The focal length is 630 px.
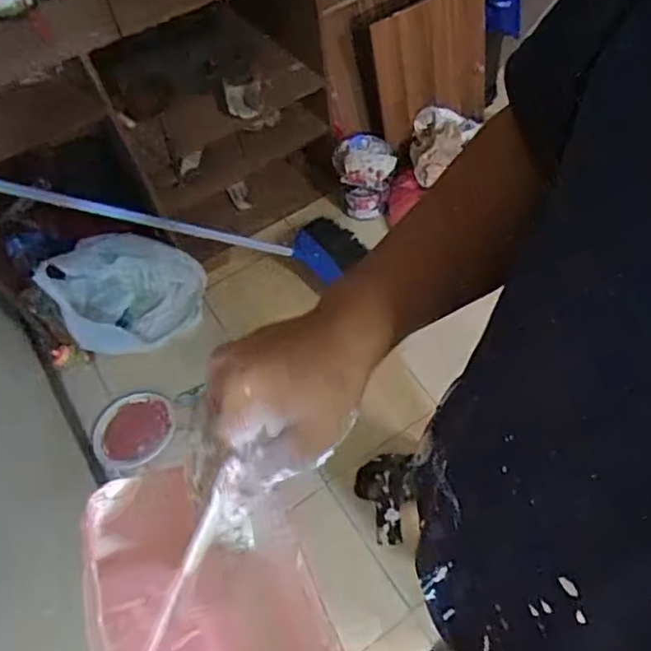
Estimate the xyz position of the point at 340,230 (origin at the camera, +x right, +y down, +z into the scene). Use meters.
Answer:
(0.041, -0.243, 1.599)

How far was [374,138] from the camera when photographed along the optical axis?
63.78 inches

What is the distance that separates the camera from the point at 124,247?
153.6 cm

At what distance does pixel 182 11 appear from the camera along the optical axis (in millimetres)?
1116

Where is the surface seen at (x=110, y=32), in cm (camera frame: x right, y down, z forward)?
(-37.4, -51.6, 112.3)

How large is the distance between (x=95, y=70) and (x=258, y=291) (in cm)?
63.8

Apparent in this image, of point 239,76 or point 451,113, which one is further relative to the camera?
point 451,113

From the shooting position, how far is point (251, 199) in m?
1.673

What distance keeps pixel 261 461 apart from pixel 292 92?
1250 mm

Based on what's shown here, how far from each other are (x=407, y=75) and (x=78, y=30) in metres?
0.789

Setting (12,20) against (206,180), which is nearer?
(12,20)

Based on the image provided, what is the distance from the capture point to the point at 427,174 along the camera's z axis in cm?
145.9

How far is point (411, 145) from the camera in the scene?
5.152 feet

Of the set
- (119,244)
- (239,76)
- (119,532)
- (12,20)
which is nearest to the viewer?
(119,532)

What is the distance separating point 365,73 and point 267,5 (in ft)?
1.176

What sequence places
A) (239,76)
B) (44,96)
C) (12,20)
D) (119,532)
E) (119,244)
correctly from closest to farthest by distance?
(119,532) → (12,20) → (44,96) → (239,76) → (119,244)

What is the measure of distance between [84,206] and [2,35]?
1.009 feet

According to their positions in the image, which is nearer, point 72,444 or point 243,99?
point 243,99

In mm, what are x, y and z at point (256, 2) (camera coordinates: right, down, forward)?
(-129, -618, 1195)

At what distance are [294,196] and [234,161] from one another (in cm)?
24.2

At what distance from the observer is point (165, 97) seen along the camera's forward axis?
4.252ft

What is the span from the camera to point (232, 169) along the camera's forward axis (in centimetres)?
153.0

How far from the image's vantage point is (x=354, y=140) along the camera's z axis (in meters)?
1.591
